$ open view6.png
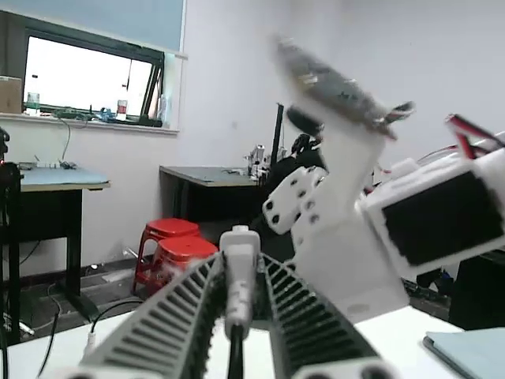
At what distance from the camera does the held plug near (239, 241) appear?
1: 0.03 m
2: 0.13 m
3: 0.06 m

2: 0.13 m

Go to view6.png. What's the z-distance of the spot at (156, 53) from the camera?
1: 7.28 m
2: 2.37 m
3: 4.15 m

2: 2.37 m

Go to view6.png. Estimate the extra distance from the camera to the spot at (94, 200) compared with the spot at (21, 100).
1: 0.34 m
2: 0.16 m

1: 0.34 m

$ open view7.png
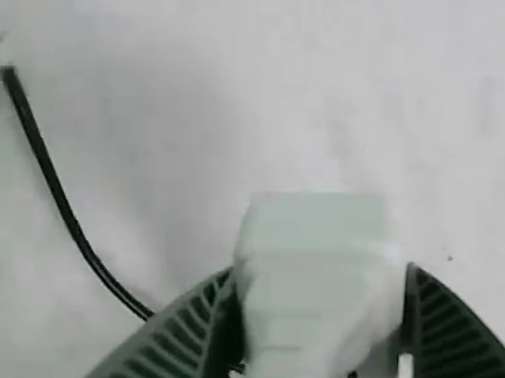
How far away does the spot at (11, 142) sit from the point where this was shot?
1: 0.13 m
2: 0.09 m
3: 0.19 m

3: 0.19 m

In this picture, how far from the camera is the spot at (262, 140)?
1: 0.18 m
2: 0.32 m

1: 0.18 m

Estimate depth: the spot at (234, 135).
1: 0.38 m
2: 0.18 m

2: 0.18 m

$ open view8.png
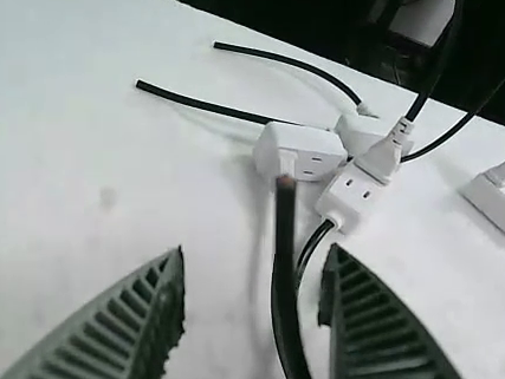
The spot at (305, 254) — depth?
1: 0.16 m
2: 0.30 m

2: 0.30 m

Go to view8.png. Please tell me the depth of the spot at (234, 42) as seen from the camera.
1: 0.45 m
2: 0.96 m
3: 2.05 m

1: 0.45 m

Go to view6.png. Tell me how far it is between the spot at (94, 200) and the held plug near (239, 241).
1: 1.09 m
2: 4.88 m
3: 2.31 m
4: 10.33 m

3: 2.31 m

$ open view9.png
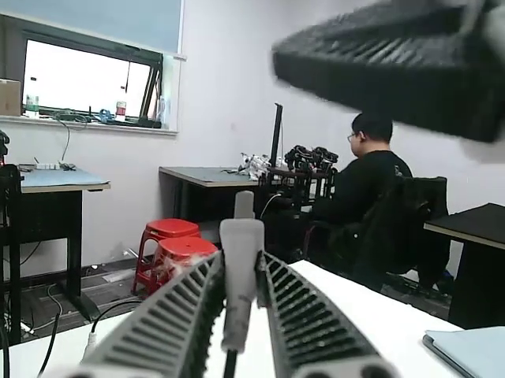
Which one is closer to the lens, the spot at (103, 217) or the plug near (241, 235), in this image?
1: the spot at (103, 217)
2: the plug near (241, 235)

2: the plug near (241, 235)

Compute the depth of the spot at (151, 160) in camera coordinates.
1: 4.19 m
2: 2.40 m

2: 2.40 m

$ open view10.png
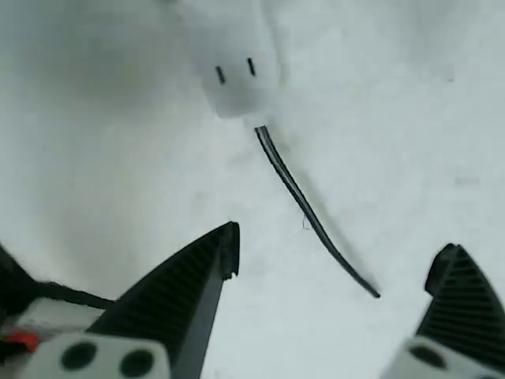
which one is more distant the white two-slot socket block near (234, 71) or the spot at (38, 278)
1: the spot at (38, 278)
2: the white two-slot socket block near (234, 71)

1: the spot at (38, 278)

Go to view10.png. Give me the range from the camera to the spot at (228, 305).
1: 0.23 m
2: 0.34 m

1: 0.23 m

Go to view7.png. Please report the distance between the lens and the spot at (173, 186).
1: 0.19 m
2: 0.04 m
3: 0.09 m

1: 0.19 m

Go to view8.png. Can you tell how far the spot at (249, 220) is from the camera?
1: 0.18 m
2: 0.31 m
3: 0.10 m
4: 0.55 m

2: 0.31 m

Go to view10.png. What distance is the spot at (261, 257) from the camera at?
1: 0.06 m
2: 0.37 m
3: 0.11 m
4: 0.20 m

4: 0.20 m

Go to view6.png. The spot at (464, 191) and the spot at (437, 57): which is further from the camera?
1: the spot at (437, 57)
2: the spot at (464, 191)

1: the spot at (437, 57)

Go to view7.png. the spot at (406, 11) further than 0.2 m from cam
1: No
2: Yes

1: No

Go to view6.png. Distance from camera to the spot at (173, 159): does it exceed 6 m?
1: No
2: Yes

1: No

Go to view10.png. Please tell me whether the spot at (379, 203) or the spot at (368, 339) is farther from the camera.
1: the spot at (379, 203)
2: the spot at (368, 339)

2: the spot at (368, 339)

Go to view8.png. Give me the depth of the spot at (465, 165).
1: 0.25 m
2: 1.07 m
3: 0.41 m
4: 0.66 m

3: 0.41 m

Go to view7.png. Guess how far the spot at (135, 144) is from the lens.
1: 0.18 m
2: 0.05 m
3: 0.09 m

1: 0.18 m

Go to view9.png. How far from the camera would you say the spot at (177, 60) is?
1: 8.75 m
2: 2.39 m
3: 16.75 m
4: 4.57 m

2: 2.39 m

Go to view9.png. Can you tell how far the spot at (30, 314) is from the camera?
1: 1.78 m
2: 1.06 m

1: 1.78 m

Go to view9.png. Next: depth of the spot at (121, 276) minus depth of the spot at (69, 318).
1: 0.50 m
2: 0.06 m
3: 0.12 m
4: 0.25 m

1: 0.50 m

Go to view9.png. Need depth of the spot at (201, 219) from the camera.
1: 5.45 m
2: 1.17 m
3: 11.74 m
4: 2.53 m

4: 2.53 m

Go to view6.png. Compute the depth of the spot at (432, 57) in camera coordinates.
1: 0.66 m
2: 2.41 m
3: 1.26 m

2: 2.41 m

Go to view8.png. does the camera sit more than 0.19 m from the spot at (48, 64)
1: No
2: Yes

2: Yes

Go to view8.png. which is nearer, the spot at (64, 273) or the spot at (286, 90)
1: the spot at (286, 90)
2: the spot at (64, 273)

2: the spot at (64, 273)

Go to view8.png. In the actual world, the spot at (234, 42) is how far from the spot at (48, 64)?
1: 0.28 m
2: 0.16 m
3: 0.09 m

2: 0.16 m

